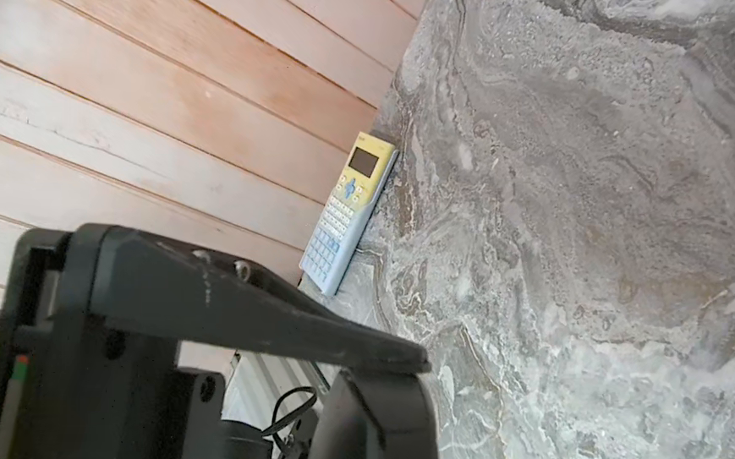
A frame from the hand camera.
I need to know which of the spot at pixel 695,426 and the spot at pixel 244,113 is farther from the camera.
Options: the spot at pixel 695,426 | the spot at pixel 244,113
=> the spot at pixel 244,113
I need to know which of the spot at pixel 150,2 and the spot at pixel 486,29 is farther from the camera.
Options: the spot at pixel 150,2 | the spot at pixel 486,29
=> the spot at pixel 150,2
I need to know which of the spot at pixel 141,425 and the spot at pixel 253,345 is farther from the camera.
Options: the spot at pixel 141,425 | the spot at pixel 253,345
=> the spot at pixel 141,425
Distance of the spot at pixel 245,444 from camera < 700 millimetres?
Options: No | Yes
=> Yes
Could you work out the distance between the spot at pixel 150,2 and the spot at pixel 141,425?
Options: 542 millimetres | 305 millimetres
=> 542 millimetres
